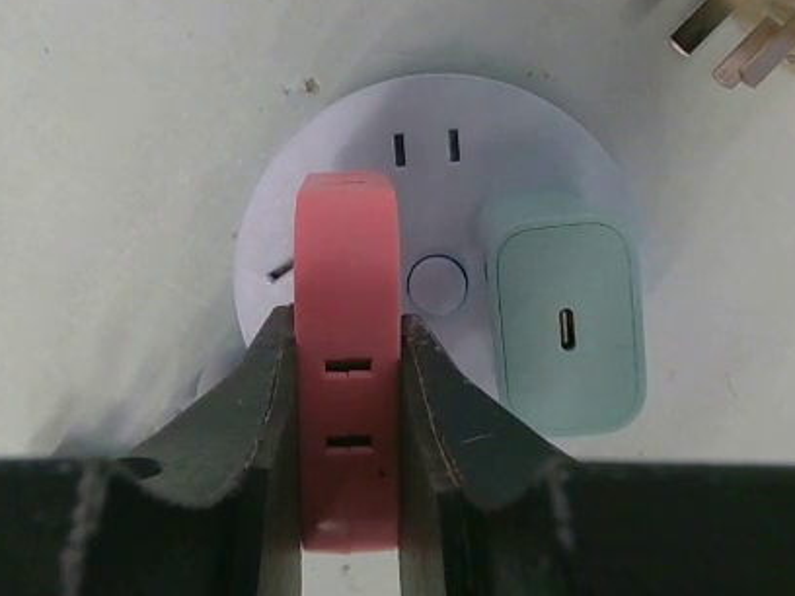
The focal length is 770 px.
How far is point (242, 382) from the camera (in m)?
0.11
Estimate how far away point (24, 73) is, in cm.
21.1
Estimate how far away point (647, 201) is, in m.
0.20
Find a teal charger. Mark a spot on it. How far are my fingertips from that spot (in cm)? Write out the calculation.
Where the fingertips would meet: pixel (353, 329), depth ≈ 14.9 cm
Teal charger: pixel (566, 267), depth ≈ 13.9 cm
Ahead = object depth - fingertip depth = 13.9 - 14.9 = -1.0 cm
Right of the fingertips ≈ 3.9 cm
Down from the fingertips ≈ -1.2 cm
Distance = √(ahead² + right² + down²) = √((-1.0)² + 3.9² + (-1.2)²) = 4.2 cm
